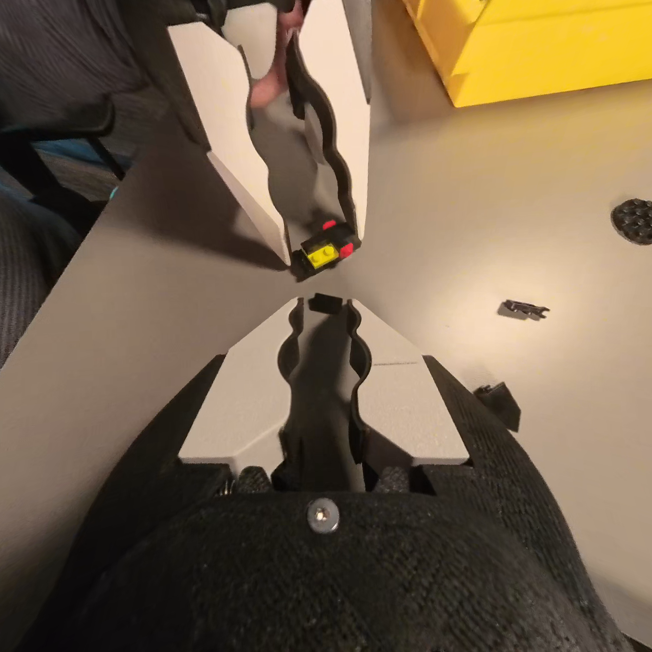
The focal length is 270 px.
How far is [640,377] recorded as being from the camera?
149mm

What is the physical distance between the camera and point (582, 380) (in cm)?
14.8

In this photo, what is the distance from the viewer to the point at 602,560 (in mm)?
124

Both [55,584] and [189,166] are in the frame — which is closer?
[55,584]

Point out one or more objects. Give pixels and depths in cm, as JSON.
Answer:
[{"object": "assembly", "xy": [326, 252], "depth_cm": 15.2}, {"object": "yellow box", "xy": [546, 46], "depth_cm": 17.0}]

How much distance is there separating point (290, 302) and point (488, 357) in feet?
0.367

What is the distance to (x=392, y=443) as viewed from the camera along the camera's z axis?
0.067 meters

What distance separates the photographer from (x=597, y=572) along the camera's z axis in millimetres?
123

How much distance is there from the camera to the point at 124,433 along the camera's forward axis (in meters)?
0.134

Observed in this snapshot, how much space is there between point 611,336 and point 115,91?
0.371 meters

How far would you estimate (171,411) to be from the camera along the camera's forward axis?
0.246 ft

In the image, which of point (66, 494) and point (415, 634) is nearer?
point (415, 634)

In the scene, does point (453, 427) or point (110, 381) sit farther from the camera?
point (110, 381)

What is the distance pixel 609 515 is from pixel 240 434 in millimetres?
179

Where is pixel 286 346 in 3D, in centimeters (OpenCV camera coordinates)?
(-1.4, 0.8, 10.1)

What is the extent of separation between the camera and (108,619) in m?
0.039

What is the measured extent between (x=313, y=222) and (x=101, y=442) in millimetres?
163

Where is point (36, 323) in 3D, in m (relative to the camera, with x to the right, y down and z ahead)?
(-0.156, -0.001, 0.148)
